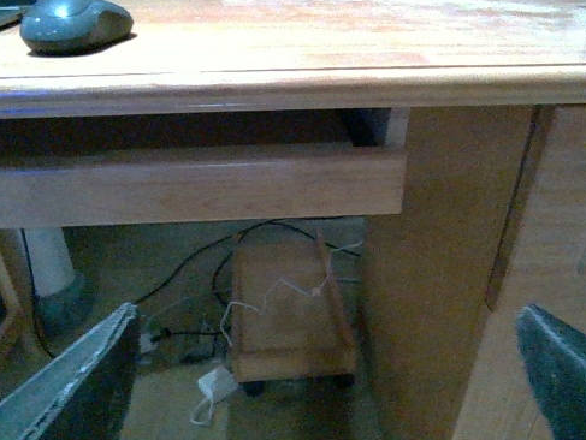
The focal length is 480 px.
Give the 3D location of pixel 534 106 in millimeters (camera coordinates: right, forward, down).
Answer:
(179, 354, -84)

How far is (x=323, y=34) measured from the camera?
0.412 m

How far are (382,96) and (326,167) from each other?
61 mm

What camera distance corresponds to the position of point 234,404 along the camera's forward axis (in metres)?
1.124

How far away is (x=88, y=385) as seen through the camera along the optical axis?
7.8 centimetres

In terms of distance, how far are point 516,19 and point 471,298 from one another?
0.287m

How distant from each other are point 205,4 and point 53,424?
608 millimetres

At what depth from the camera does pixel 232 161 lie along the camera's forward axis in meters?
0.331

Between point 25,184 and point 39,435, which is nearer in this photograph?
point 39,435

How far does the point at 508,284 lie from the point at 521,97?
0.180 metres

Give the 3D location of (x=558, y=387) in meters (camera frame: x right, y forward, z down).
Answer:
(0.049, 0.089, 0.031)

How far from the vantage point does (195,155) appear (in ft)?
1.096

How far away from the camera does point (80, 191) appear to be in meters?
0.330

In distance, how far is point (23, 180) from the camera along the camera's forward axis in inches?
12.70

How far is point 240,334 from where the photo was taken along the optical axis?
3.926 ft

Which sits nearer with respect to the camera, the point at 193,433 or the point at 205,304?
the point at 193,433

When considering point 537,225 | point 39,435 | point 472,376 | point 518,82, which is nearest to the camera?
point 39,435
